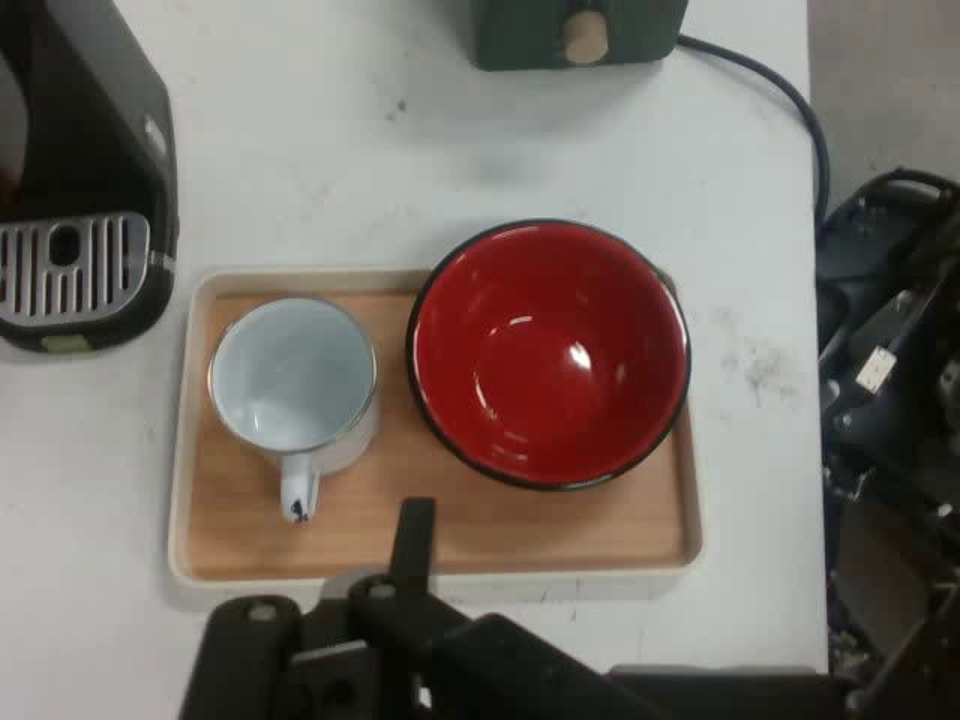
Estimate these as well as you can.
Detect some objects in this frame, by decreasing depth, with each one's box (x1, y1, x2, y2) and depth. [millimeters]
- black coffee machine: [0, 0, 178, 352], 561 mm
- red bowl: [406, 220, 692, 490], 556 mm
- wooden tray: [168, 270, 702, 586], 530 mm
- white enamel mug: [208, 297, 380, 522], 506 mm

